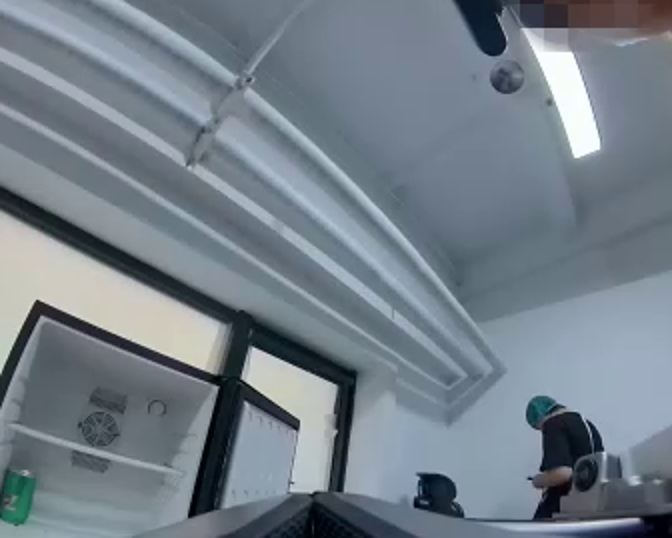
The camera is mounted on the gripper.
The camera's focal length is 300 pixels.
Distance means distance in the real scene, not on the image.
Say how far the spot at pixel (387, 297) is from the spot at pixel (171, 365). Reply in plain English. About 1.27 m apart.
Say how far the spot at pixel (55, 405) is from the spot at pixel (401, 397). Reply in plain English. About 1.85 m apart.
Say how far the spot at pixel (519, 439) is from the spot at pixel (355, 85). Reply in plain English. About 2.70 m apart.
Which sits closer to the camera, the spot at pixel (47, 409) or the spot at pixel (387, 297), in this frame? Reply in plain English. The spot at pixel (47, 409) is closest.
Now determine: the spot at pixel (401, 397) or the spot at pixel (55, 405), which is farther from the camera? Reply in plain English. The spot at pixel (401, 397) is further away.
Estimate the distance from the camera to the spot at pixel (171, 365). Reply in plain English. The spot at pixel (171, 365) sits about 0.51 m away.
